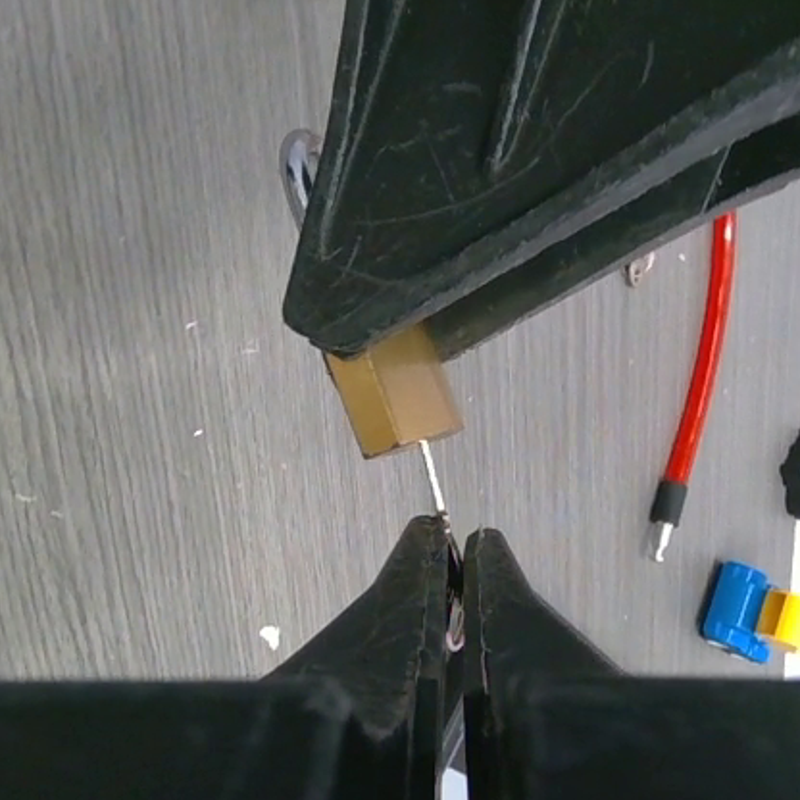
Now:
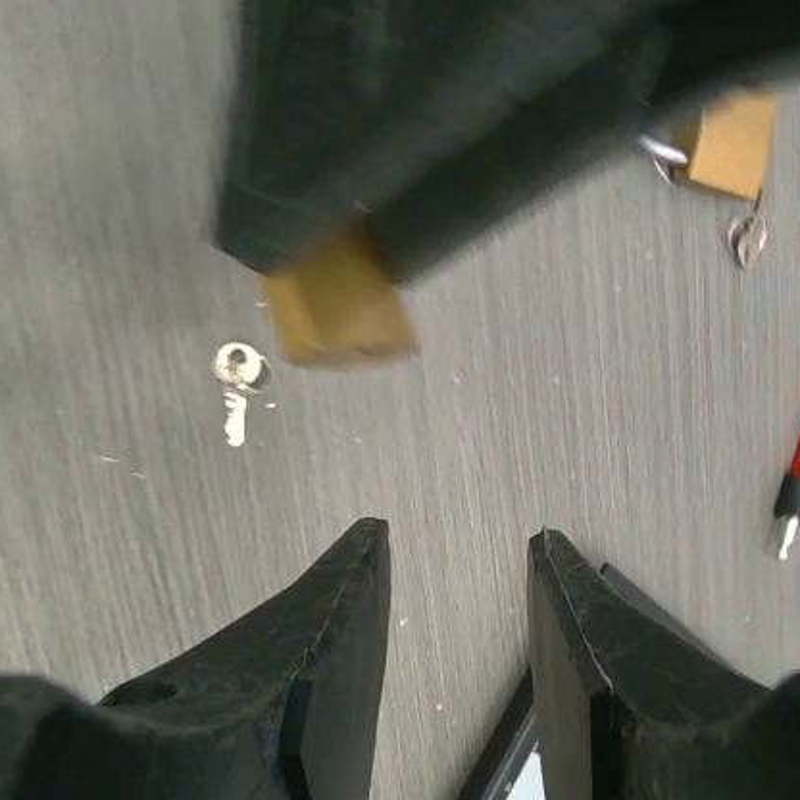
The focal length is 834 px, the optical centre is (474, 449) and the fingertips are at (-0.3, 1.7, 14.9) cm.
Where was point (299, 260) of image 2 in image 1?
[382, 342]
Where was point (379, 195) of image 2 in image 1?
[485, 279]
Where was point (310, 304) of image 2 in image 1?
[384, 388]
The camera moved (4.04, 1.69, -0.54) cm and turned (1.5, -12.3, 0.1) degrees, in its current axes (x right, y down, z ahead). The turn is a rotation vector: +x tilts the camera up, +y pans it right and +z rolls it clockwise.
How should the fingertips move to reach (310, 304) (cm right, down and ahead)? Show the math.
In image 1: (384, 388)
Lens distortion: small
Without the rotation = (384, 388) rotated by (-1.5, 12.3, -0.1) degrees = (564, 410)
Shift in x = 564 − 310 = 254 px
Pixels from centre = 564 − 474 = 90 px
Depth = (focal length × move right − pixels from centre × move ahead) ÷ shift = (834 × 4.04 − 90 × (-0.54)) ÷ 254 = (3369.36 − (-48.6)) ÷ 254 = 3417.96 ÷ 254 = 13.5 cm
Right of the camera = (x − centre x) × depth ÷ focal length = (310 − 474) × 13.5 ÷ 834 = -2.7 cm
Down from the camera = (y − centre y) × depth ÷ focal length = (304 − 449) × 13.5 ÷ 834 = -2.3 cm
From the fingertips = (right, down, depth) − fingertips = (-2.7, -2.3, 13.5) − (-0.3, 1.7, 14.9) = (-2.4, -4.0, -1.4) cm
If I closed now, would that point be between the fingertips? no
